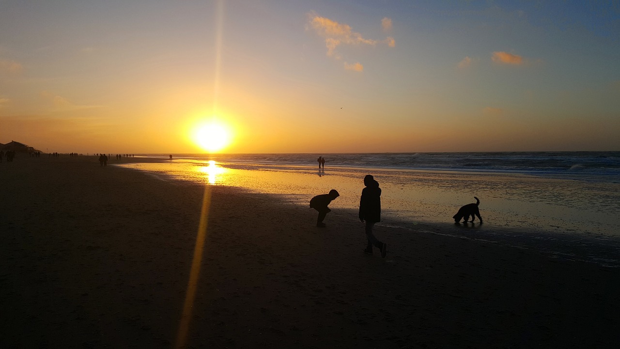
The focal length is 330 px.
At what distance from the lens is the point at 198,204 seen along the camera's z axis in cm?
1424

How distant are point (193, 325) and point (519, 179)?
32068mm

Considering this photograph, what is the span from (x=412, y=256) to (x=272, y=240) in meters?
3.56

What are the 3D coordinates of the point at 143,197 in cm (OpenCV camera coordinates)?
(-819, 111, 1606)

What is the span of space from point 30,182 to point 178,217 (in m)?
16.3

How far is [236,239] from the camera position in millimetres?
8633

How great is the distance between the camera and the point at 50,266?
6094mm

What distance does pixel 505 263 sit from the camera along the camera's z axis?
23.0 feet

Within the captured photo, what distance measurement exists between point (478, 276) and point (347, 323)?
3.27 meters

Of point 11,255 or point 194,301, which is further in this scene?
point 11,255

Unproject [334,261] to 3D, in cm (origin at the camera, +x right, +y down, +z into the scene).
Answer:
(54, 189, 709)

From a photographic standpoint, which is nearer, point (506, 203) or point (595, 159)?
point (506, 203)

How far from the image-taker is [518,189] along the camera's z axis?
2092 centimetres

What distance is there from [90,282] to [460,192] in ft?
62.4

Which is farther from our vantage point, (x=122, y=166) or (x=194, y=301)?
(x=122, y=166)

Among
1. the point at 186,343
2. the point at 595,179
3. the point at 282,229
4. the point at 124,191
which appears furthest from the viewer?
the point at 595,179

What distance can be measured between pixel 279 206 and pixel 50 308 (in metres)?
10.2

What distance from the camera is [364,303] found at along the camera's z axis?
504 centimetres

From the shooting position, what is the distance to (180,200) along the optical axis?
598 inches

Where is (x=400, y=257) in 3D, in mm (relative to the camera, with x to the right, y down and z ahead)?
(2066, 1878, 7441)

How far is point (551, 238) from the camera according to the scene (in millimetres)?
9148

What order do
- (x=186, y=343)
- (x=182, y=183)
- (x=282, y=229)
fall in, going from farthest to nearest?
(x=182, y=183)
(x=282, y=229)
(x=186, y=343)

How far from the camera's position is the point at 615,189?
20719mm
